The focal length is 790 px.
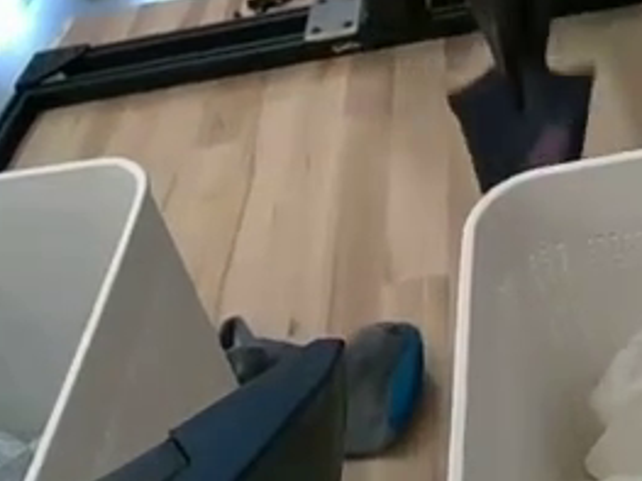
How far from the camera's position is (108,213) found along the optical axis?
307mm

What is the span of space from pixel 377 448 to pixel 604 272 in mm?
212

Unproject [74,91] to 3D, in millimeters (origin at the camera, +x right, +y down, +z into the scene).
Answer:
(-229, -141, 794)

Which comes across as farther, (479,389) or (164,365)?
(164,365)

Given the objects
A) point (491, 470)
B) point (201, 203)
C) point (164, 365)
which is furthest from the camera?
point (201, 203)

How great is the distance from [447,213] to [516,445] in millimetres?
333

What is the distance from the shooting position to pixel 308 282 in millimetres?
534

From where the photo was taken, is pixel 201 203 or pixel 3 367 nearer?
pixel 3 367

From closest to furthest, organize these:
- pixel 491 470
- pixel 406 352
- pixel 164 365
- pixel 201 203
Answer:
pixel 491 470 < pixel 164 365 < pixel 406 352 < pixel 201 203

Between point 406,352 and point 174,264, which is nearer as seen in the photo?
point 174,264

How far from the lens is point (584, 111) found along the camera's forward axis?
0.351 meters

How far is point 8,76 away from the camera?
2754 mm

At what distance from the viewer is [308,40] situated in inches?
28.40

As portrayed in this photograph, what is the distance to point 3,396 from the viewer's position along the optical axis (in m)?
0.380

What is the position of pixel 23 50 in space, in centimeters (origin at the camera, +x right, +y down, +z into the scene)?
(-99.3, -64.6, 286.1)

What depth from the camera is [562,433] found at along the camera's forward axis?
0.268 metres

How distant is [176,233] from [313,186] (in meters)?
0.107

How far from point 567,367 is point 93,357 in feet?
0.494

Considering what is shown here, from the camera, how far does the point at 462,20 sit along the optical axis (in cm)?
69.3

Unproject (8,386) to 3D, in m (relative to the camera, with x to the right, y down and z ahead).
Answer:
(-0.137, 0.065, 0.374)

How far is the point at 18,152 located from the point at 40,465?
1.993 feet

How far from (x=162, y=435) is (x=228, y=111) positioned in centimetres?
47.5

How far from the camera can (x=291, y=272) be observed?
0.545 m
